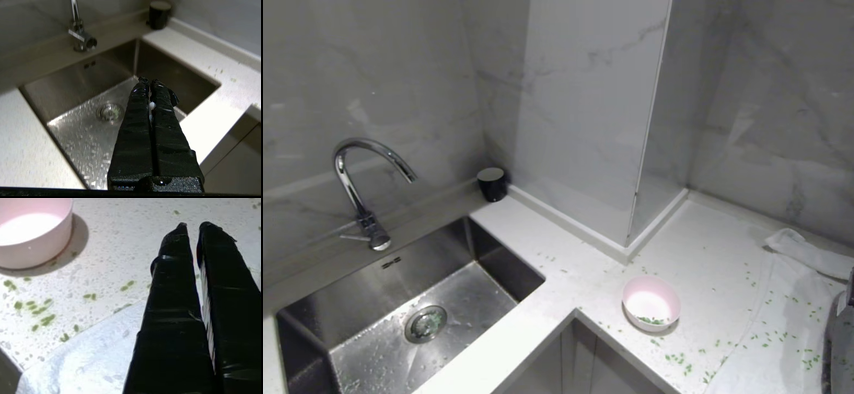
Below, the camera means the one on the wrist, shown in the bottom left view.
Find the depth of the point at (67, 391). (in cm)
36

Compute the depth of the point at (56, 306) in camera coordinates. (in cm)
43

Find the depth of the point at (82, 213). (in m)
0.53

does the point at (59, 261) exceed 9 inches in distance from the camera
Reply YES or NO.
YES

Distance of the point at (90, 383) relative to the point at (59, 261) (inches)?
6

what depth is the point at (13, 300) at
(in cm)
44

